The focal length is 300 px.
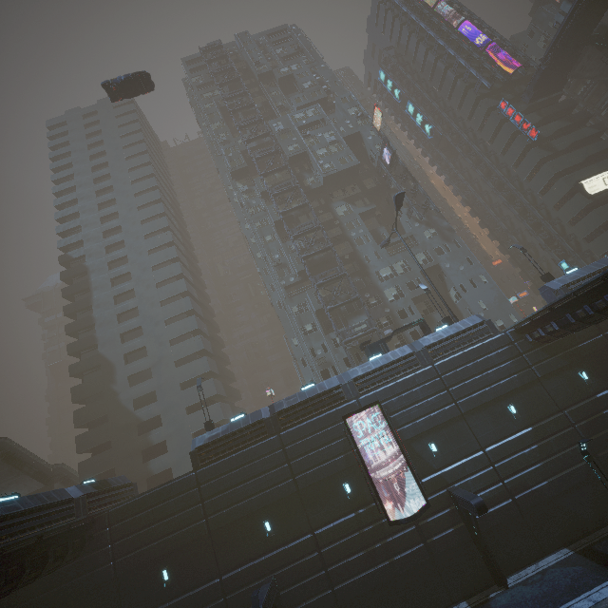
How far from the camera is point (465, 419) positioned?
805 inches

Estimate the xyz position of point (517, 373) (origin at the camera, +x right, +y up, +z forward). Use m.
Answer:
(14.86, -4.87, 21.19)

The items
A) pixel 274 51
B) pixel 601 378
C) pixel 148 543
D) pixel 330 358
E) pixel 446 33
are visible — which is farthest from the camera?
pixel 274 51

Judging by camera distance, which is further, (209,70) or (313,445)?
(209,70)

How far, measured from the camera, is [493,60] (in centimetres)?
4722

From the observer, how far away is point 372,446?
789 inches

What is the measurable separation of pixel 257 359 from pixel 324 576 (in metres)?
53.2

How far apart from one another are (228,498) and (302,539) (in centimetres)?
521

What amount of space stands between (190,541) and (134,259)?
37.8 metres

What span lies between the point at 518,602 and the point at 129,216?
5784cm

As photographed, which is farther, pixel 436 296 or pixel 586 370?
pixel 436 296

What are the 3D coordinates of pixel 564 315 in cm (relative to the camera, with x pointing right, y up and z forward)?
(1606, -73, 1872)

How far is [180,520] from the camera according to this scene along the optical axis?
1928cm

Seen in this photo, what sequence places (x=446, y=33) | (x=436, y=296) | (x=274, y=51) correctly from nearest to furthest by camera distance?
(x=436, y=296)
(x=446, y=33)
(x=274, y=51)

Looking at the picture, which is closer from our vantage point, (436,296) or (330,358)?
(330,358)

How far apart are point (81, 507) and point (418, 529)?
67.6 feet

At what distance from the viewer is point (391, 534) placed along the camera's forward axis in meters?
18.3

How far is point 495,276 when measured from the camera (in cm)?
6606

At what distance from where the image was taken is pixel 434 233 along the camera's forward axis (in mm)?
42688

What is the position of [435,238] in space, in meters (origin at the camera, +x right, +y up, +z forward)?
(18.25, 9.02, 42.16)

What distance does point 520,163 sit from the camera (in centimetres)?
4656

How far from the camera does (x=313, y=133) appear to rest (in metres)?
47.7

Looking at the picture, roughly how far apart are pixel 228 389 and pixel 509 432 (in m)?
32.5
